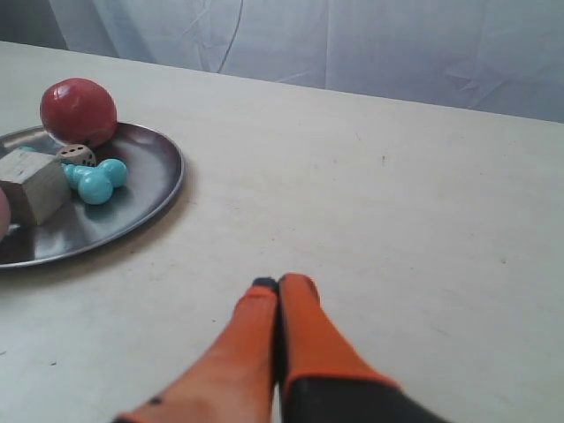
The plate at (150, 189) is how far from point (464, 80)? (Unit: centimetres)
54.3 cm

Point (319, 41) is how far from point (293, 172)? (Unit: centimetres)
38.6 cm

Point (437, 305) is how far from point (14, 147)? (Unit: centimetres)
48.7 cm

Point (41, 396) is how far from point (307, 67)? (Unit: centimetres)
68.2 cm

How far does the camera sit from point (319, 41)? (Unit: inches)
30.4 in

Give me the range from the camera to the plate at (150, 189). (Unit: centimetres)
45.7 cm

